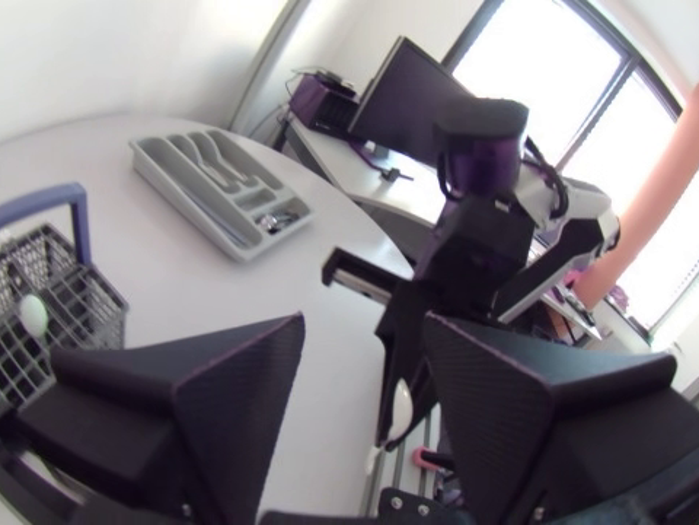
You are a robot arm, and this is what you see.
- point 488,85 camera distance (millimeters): 1981
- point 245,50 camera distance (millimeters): 1032
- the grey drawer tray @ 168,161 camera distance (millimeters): 596
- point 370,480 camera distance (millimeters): 347
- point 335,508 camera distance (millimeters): 310
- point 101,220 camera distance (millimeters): 422
